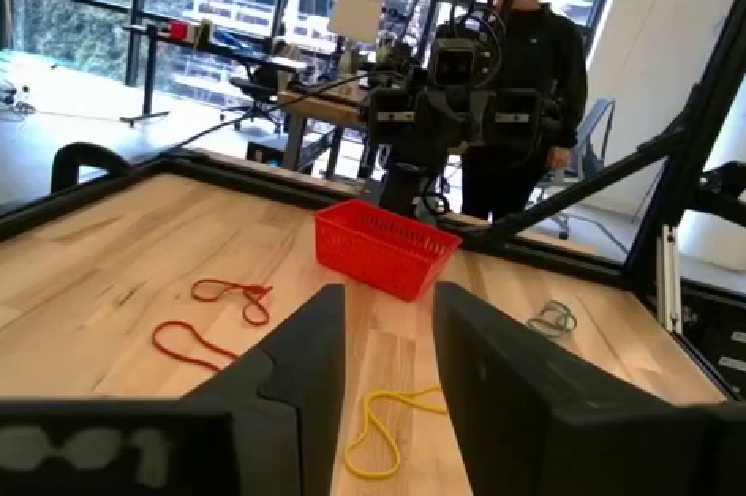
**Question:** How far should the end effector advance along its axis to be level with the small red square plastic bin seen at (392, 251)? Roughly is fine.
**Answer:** 40 cm or so.

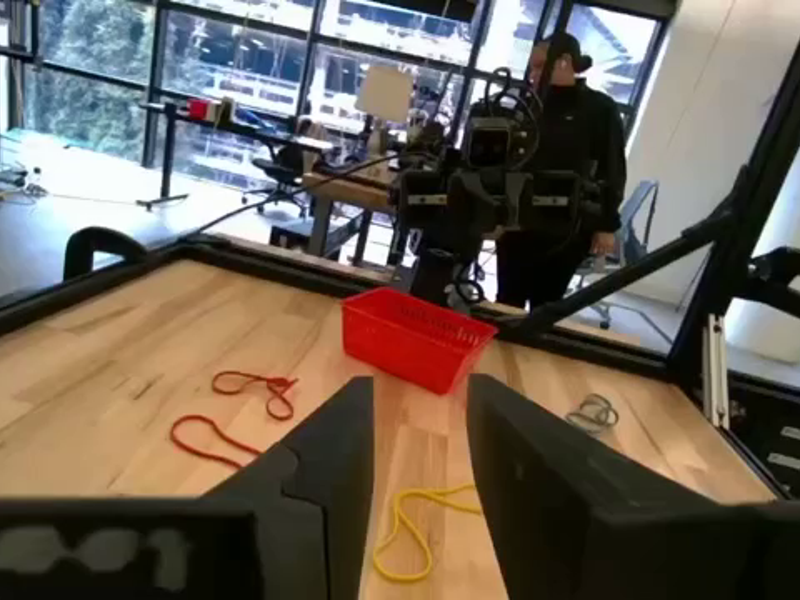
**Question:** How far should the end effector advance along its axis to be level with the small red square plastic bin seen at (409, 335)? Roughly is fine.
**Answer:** 41 cm or so.

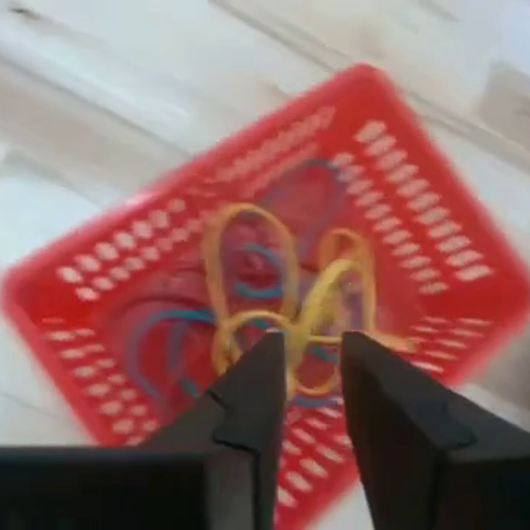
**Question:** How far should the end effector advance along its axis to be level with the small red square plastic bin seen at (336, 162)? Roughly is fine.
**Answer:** 13 cm or so.

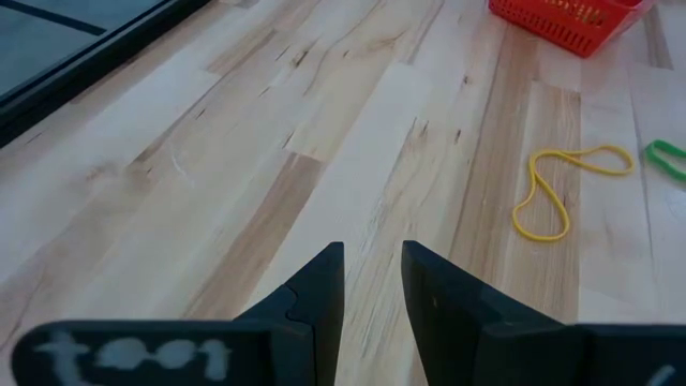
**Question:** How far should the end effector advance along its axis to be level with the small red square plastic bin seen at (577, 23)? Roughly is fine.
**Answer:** 28 cm or so.

